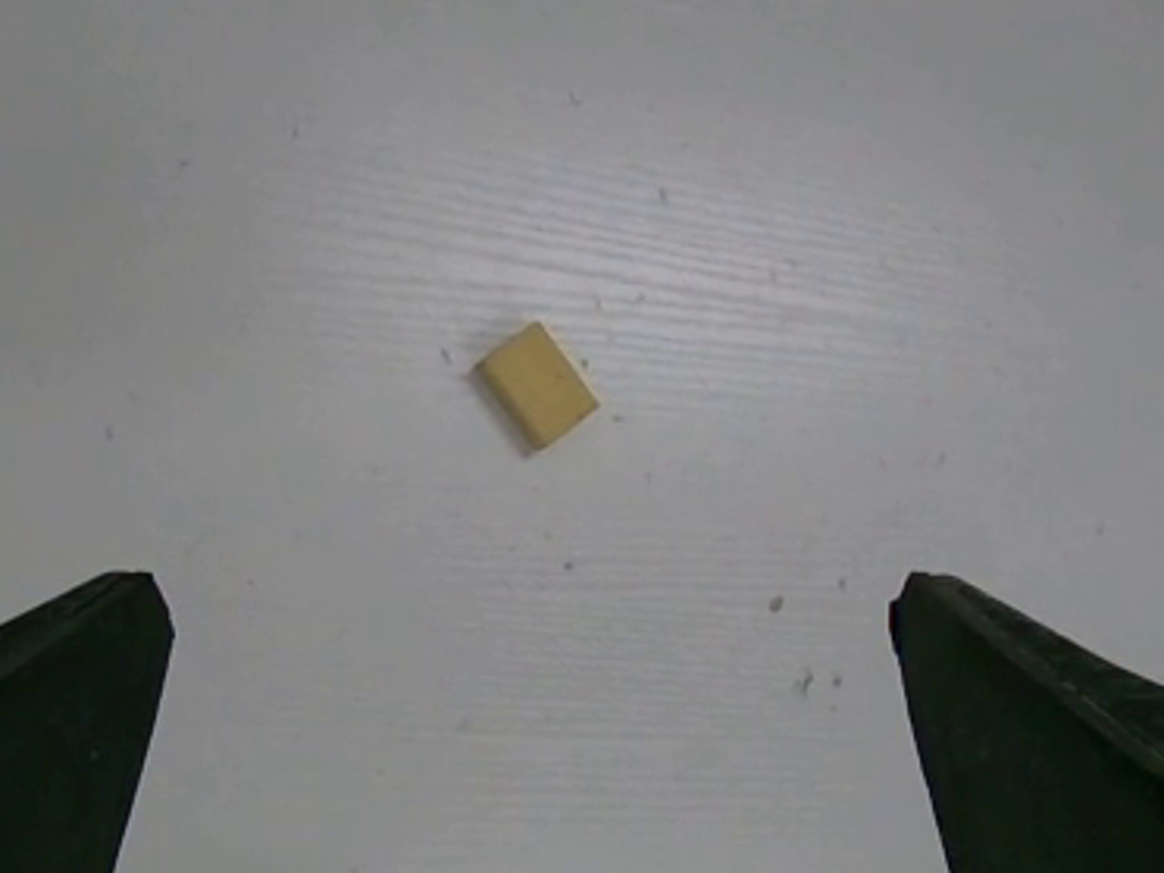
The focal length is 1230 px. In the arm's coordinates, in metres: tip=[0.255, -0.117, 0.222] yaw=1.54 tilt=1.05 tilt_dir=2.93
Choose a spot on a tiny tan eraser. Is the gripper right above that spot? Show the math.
Tiny tan eraser: at (530, 377)
Where the gripper would land: (345, 614)
Gap right in the picture ≈ 0.052 m
Gap up in the picture ≈ 0.070 m
Picture right, in the arm's axes = (cos(yaw), sin(yaw)) = (cos(1.54), sin(1.54)) = (0.031, 1.000)
Picture up, in the arm's axes = (-sin(yaw), cos(yaw)) = (-1.000, 0.031)
Move = gap right × picture right + gap up × picture up = 0.052 × (0.031, 1.000) + 0.070 × (-1.000, 0.031) = (-0.068, 0.054) m
New position = tip + move = (0.255, -0.117) + (-0.068, 0.054) = (0.187, -0.063) m
Length of the move = √((-0.068)² + 0.054²) = 0.087 m
Lined up (within 0.02 m)? 0.087 ≥ 0.02, so no
